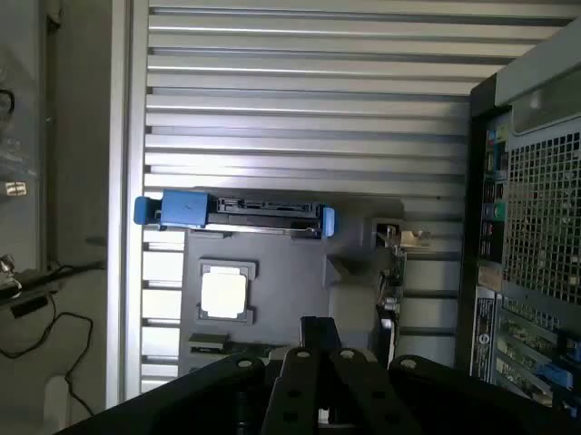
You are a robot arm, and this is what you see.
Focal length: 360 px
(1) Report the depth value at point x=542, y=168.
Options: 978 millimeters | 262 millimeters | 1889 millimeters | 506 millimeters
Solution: 262 millimeters
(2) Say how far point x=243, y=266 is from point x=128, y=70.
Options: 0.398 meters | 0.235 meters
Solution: 0.235 meters
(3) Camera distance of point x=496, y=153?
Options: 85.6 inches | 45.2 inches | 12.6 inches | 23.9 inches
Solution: 12.6 inches
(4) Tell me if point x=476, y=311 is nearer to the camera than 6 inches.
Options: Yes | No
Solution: No
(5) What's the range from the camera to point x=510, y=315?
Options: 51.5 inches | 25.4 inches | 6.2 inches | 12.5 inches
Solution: 12.5 inches
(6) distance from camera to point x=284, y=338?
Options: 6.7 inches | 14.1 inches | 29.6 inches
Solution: 14.1 inches
